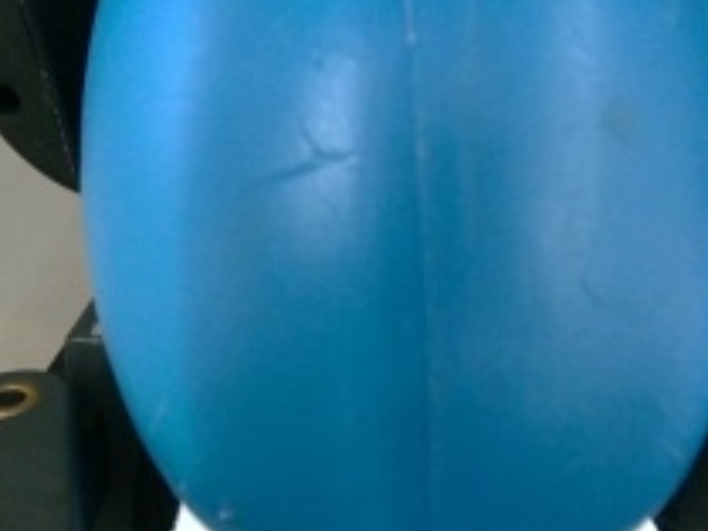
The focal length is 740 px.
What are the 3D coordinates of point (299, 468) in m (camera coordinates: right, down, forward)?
(-0.005, 0.017, 0.061)

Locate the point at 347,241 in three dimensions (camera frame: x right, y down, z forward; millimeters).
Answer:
(-1, -2, 56)

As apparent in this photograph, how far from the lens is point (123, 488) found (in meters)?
0.082

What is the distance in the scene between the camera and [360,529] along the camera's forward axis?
6.2cm

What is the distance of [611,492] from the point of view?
64 millimetres

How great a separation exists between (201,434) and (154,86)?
0.029 metres

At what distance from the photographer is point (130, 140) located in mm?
60

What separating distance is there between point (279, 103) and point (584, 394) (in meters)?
0.033

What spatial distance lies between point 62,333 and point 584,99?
3.722ft

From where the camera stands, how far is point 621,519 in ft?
0.216

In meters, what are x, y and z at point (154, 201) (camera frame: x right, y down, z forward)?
(-0.016, -0.005, 0.059)

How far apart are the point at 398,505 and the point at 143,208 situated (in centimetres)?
3.2

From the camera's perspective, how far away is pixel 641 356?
0.061 meters

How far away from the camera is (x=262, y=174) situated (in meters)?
0.056

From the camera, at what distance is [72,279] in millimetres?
1149

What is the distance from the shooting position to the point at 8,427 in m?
0.069

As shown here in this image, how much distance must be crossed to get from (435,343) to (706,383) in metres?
0.026

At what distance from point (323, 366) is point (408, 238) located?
0.012 m
